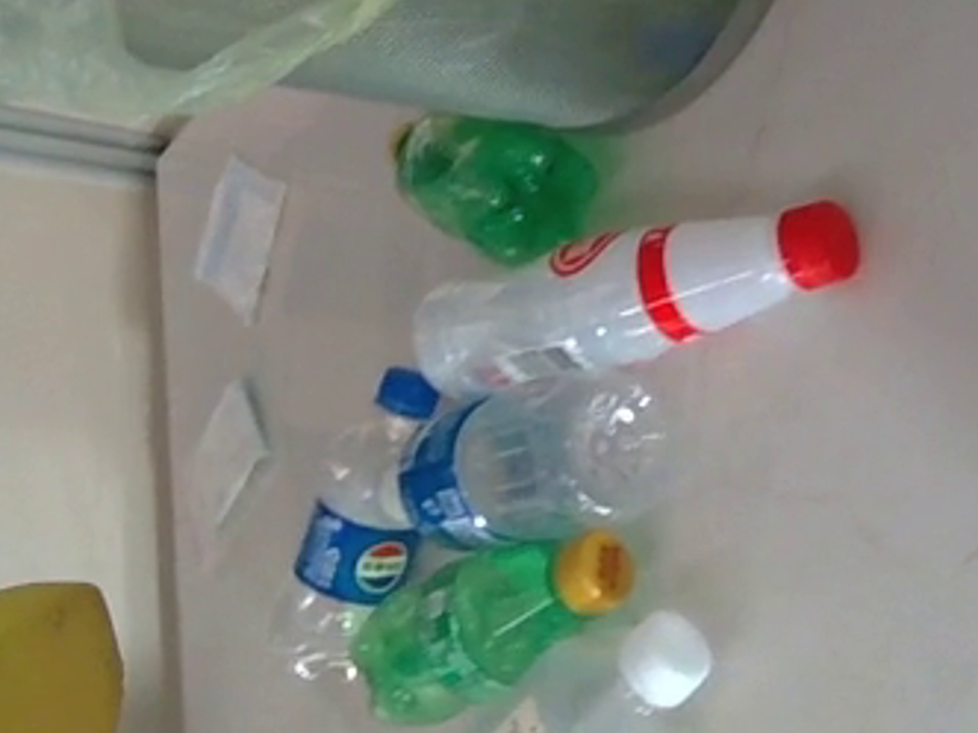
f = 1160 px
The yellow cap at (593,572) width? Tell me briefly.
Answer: I'd say 3.1 centimetres.
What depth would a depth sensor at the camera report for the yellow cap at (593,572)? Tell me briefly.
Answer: 44.5 centimetres.
